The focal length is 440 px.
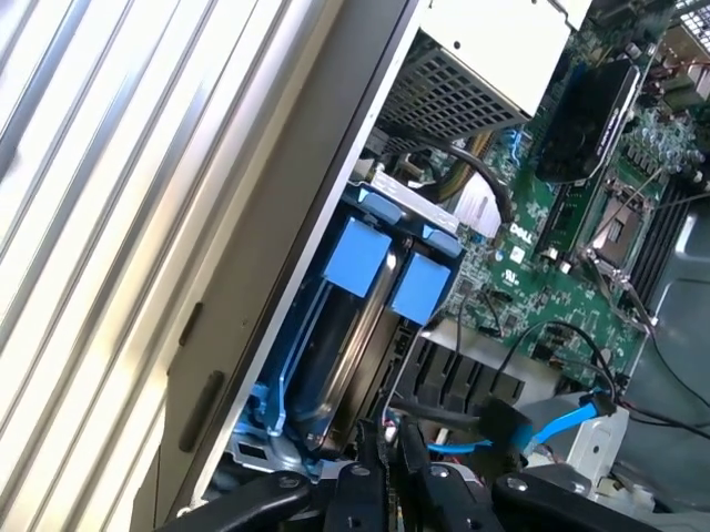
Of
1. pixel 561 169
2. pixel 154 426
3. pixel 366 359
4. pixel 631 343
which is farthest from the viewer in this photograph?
pixel 631 343

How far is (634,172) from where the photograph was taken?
41.8 cm

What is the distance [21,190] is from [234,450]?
21.6 centimetres

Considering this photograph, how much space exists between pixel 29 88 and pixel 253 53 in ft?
0.45

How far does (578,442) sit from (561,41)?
26.7cm

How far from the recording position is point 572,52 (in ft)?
1.21

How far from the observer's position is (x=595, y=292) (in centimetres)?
41.9

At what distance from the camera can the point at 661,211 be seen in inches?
17.02

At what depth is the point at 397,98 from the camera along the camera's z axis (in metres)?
0.22

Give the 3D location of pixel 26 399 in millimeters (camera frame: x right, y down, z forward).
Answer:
(-208, 82, 274)

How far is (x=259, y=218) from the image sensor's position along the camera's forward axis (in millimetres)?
237

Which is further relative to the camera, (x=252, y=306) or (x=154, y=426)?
(x=154, y=426)

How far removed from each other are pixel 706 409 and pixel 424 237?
365 millimetres

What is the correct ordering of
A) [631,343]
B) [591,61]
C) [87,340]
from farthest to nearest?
[631,343] → [591,61] → [87,340]

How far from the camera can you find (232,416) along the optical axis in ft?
0.48

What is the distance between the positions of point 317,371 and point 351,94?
116mm

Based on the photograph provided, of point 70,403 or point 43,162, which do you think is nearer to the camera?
point 43,162

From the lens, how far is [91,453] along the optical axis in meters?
0.29

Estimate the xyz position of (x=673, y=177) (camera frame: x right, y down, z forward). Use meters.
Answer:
(0.323, -0.094, 0.436)

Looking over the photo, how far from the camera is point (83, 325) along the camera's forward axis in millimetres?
281

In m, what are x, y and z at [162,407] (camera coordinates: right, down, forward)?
(-0.135, 0.096, 0.305)

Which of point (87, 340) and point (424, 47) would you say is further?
point (87, 340)

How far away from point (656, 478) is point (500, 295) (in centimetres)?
22.0
